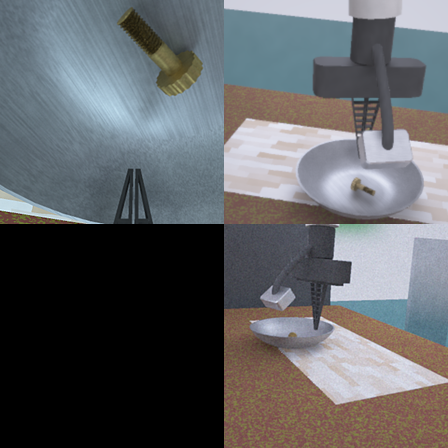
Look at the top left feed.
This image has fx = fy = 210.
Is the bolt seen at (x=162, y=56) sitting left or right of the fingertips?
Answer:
right
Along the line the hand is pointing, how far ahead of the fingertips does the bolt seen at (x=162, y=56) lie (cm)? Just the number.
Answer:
1.0
